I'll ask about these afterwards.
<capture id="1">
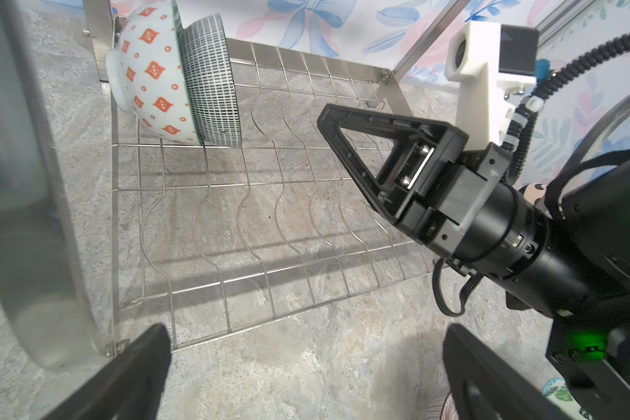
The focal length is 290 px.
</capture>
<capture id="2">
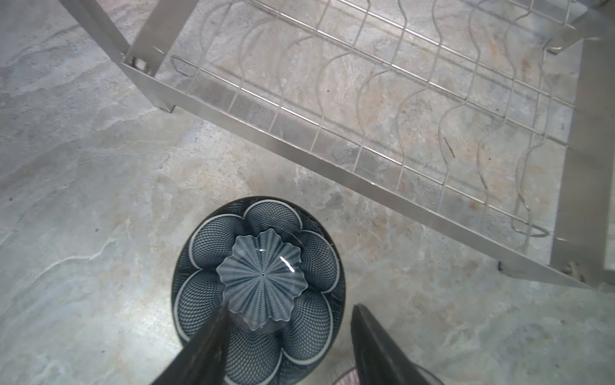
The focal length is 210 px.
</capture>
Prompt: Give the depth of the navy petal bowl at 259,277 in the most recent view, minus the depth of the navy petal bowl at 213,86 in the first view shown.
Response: -0.038 m

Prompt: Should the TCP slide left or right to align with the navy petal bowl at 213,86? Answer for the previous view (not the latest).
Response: left

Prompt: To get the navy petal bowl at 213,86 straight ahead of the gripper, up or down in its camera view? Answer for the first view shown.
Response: up

